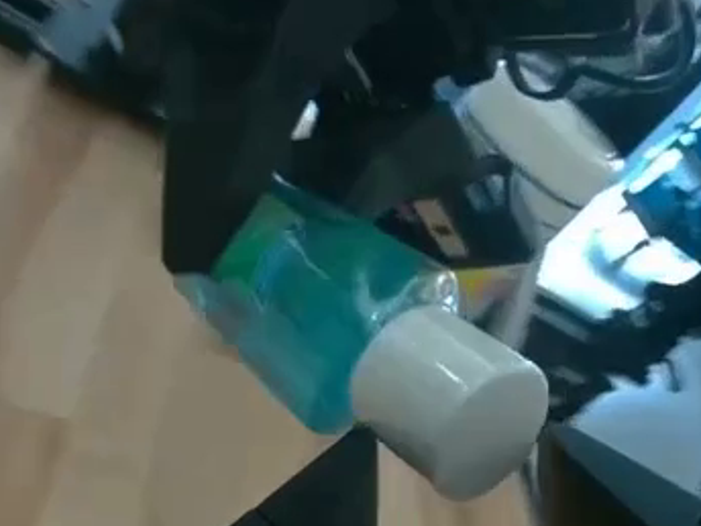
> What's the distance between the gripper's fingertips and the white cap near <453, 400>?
1.2 cm from the fingertips.
